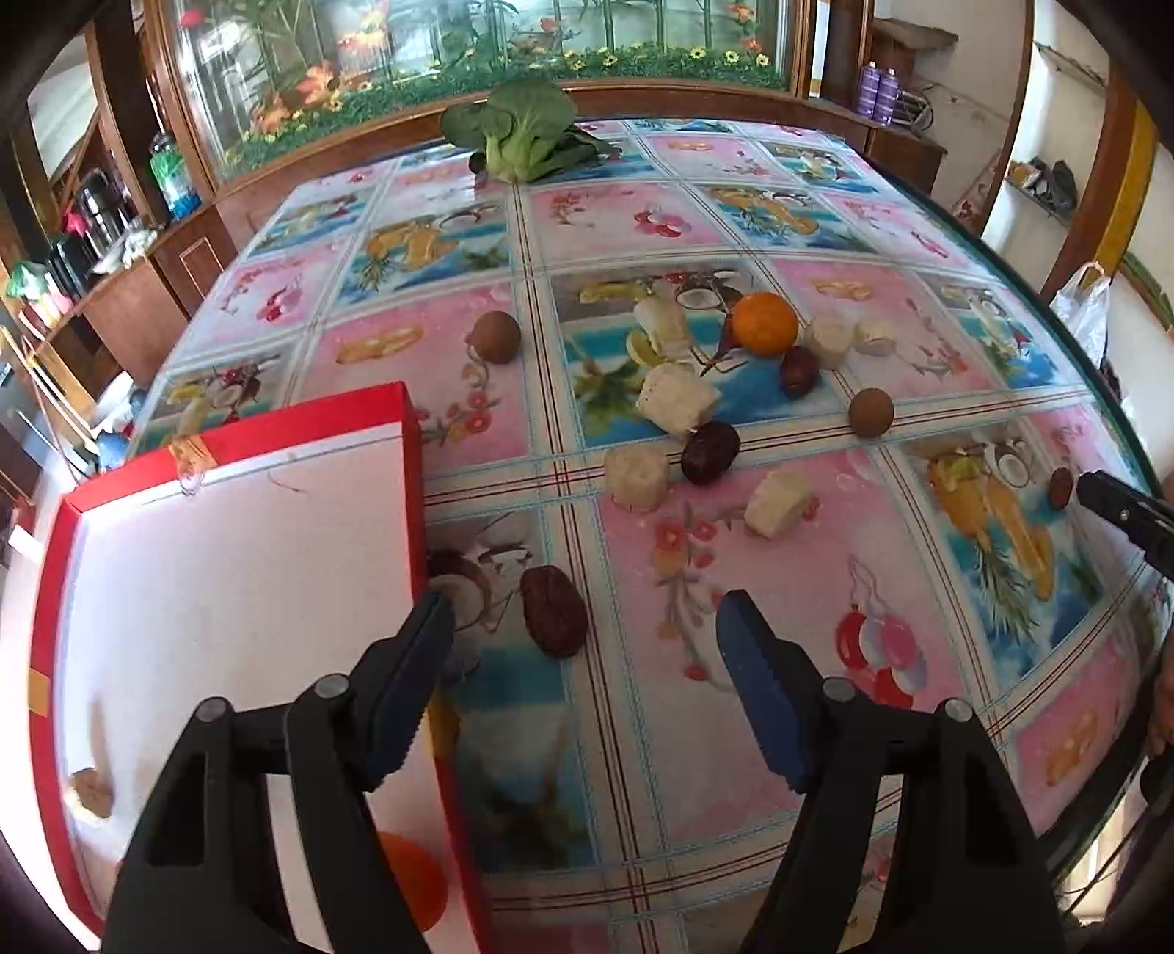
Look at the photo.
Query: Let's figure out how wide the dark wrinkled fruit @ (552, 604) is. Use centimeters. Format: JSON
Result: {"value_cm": 1.8}
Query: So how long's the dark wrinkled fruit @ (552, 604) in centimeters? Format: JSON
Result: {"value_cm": 2.9}
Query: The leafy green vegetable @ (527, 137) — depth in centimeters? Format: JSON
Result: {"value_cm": 30.3}
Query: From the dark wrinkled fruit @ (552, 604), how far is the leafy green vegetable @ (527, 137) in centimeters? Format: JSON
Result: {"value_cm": 37.7}
